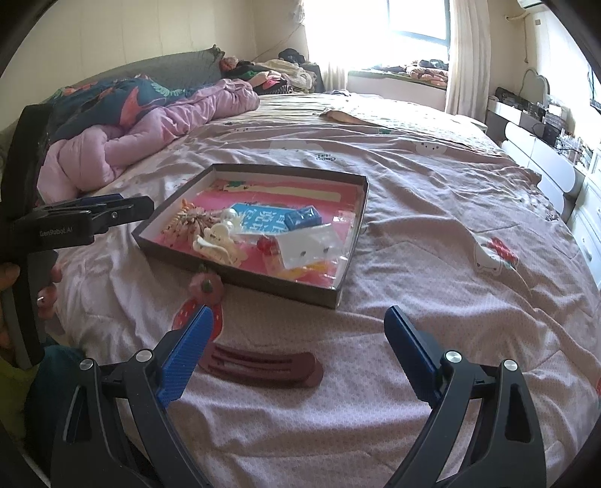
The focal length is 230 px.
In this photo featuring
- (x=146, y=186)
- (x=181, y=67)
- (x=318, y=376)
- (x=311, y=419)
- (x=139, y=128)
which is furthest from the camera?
(x=181, y=67)

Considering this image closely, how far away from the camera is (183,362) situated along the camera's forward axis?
0.075 m

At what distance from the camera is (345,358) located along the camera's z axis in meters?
0.178

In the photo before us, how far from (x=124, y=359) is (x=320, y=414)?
0.660 feet

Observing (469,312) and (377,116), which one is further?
(377,116)

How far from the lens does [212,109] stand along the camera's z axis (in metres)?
0.957

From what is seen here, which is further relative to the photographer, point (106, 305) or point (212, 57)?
point (212, 57)

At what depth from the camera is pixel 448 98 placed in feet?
5.653

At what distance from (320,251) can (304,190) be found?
17.4 cm

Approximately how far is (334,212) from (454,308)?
0.212 m

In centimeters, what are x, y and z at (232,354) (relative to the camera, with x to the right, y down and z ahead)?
(-5.8, 9.6, 18.2)

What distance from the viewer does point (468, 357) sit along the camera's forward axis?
0.153 meters

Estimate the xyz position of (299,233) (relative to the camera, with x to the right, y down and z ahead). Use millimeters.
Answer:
(1, -14, 247)

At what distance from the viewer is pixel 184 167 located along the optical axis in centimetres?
50.6

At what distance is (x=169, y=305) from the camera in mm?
224

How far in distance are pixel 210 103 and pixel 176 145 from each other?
0.391 metres

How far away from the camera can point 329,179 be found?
367mm
